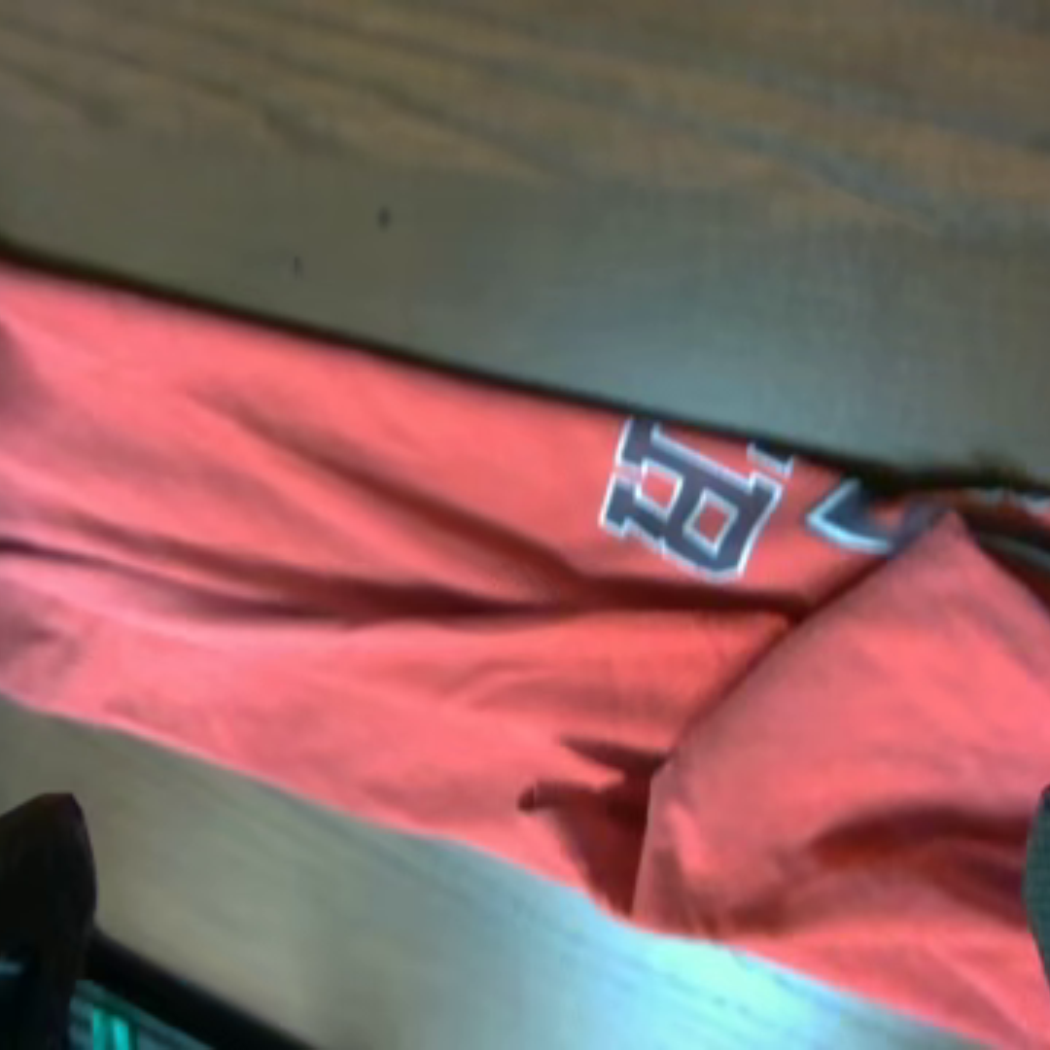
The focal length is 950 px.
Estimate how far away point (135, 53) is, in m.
0.321
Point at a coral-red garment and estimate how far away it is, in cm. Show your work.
Position in the image: (549, 625)
Opposite edges: (606, 903), (711, 436)
Span in the image = √((711 - 606)² + (903 - 436)²) = 479 px
Actual span ≈ 13.5 cm
Depth = focal length · actual span / span in the image = 950 · 13.5 / 479 = 26.8 cm
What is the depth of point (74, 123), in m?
0.340
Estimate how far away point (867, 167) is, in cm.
23.9
